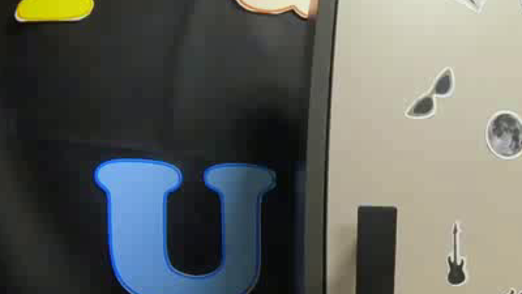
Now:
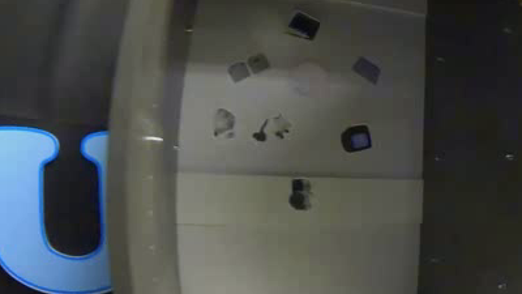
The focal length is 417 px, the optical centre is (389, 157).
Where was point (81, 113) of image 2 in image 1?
[203, 145]
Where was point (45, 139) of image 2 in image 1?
[168, 170]
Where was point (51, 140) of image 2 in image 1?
[174, 171]
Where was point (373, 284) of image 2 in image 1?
out of view
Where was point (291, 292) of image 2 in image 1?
out of view
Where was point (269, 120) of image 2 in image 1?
hidden
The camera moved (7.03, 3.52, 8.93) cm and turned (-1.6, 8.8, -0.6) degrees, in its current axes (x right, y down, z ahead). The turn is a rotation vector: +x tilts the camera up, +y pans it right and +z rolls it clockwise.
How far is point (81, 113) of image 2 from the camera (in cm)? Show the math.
Match in image 1: (203, 145)
Lens distortion: too large to triangulate
Depth ≈ 53.9 cm
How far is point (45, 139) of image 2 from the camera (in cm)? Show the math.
Match in image 1: (168, 170)
Lens distortion: too large to triangulate
Depth ≈ 50.4 cm
